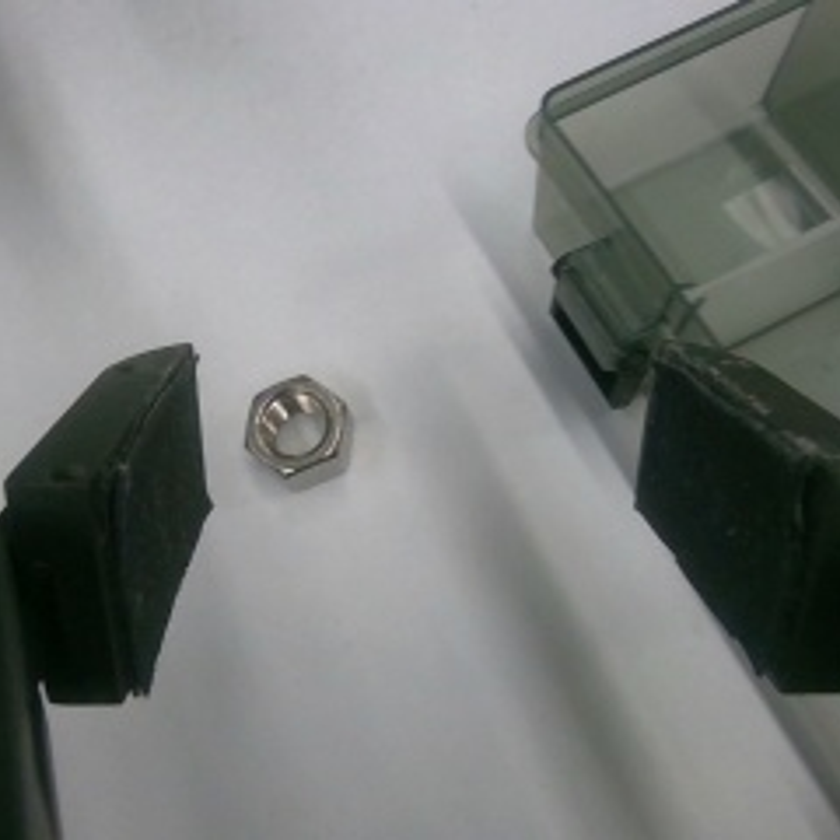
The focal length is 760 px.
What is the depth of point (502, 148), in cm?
19.1
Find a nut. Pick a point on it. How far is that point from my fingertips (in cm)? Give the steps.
Where the fingertips would meet: pixel (429, 478), depth ~ 11.2 cm
Nut: pixel (302, 414), depth ~ 17.3 cm
Forward = object depth - fingertip depth = 17.3 - 11.2 = 6.1 cm
Right of the fingertips ~ -2.4 cm
Down from the fingertips ~ -1.0 cm
Straight-line distance = sqrt(forward**2 + right**2 + down**2) = sqrt(6.1**2 + (-2.4)**2 + (-1.0)**2) = 6.6 cm
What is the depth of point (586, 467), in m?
0.161
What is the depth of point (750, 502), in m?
0.081
